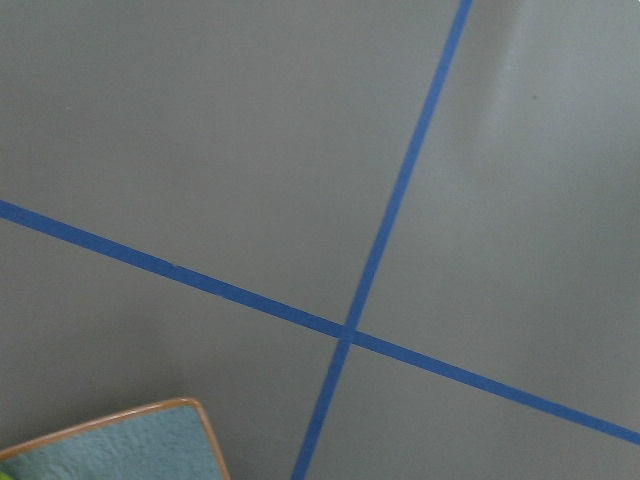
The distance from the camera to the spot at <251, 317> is 32.3cm.
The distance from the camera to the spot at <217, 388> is 31.3cm.
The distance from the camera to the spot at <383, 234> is 35.5cm.
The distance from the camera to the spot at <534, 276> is 39.1cm.
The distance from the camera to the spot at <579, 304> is 40.1cm.
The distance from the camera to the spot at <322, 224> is 34.2cm.
